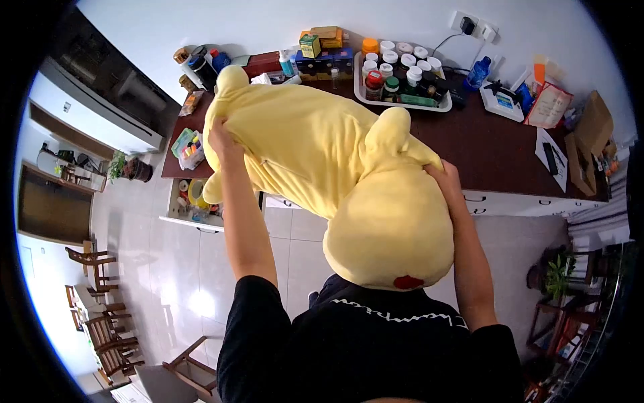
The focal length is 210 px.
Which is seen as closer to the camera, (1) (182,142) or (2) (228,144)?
(2) (228,144)

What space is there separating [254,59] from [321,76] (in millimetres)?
289

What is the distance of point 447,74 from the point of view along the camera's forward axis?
592mm

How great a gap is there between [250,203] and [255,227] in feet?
0.15

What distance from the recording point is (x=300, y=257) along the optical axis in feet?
4.46

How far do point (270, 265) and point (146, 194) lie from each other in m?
1.94

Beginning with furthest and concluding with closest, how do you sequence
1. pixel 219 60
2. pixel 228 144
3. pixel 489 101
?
pixel 219 60 > pixel 489 101 > pixel 228 144

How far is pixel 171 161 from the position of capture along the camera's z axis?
2.105ft

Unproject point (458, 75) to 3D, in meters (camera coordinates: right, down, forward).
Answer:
(0.512, -0.464, 0.601)

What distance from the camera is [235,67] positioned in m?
0.38

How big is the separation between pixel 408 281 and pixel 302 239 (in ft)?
3.60

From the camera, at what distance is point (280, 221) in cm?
134.2

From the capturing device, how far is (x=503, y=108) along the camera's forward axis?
1.749 feet

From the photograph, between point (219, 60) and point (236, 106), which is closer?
point (236, 106)

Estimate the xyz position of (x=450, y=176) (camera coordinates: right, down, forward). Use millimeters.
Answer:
(236, -33, 352)

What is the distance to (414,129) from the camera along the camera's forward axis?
594mm

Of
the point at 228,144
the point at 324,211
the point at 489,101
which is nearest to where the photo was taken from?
the point at 228,144

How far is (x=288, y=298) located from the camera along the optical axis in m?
1.29

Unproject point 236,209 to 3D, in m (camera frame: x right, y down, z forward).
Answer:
(-0.159, 0.029, 0.329)

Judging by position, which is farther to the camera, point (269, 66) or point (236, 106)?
point (269, 66)

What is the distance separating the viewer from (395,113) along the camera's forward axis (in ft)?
1.11

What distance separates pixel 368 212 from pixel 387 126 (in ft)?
0.50

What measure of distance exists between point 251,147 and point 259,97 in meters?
0.11
